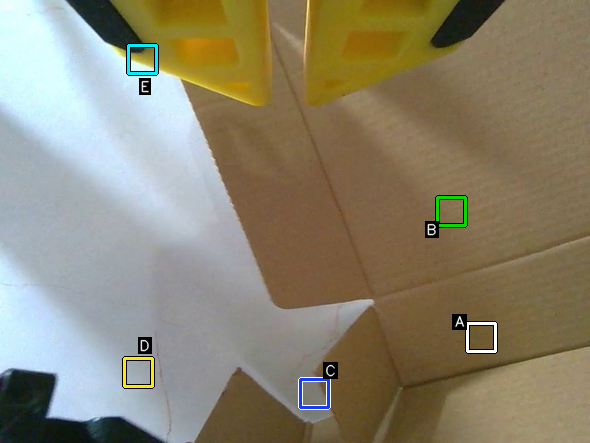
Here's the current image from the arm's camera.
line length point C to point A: 8.9 cm
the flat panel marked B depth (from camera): 16.3 cm
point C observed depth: 19.3 cm
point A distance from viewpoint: 17.0 cm
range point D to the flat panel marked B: 19.5 cm
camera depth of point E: 6.7 cm
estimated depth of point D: 21.4 cm
